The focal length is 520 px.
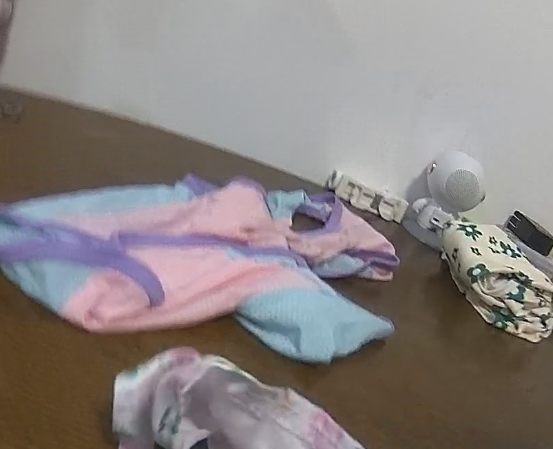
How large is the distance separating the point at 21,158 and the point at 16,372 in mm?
264

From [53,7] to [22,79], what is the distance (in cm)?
11.1

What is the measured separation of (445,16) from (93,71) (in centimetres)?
47.5

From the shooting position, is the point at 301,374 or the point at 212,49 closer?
the point at 301,374

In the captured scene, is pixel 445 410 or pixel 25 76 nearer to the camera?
pixel 445 410

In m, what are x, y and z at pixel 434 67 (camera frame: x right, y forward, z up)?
(0.220, 0.659, 0.219)

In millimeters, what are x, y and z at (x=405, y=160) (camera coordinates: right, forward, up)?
(182, 704, 94)

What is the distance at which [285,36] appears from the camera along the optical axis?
639 mm

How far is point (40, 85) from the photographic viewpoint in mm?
637

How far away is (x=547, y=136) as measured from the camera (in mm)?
694

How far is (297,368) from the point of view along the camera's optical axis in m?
0.287

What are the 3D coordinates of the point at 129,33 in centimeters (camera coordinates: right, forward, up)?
(-17.9, 62.5, 25.8)

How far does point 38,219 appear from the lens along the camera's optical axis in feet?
1.001

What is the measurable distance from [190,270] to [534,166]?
2.020ft

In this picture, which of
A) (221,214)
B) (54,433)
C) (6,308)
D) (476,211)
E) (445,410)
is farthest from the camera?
(476,211)

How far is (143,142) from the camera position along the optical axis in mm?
568

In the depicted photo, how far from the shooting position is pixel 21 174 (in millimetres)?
376

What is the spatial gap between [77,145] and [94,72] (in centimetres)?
20.8

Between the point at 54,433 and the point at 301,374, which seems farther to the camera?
the point at 301,374

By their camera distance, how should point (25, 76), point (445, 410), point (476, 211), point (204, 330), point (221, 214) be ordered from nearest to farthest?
point (204, 330) → point (445, 410) → point (221, 214) → point (25, 76) → point (476, 211)

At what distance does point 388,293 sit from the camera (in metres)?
0.453

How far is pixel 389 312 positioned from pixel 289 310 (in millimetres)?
148

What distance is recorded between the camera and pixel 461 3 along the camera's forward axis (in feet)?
2.054
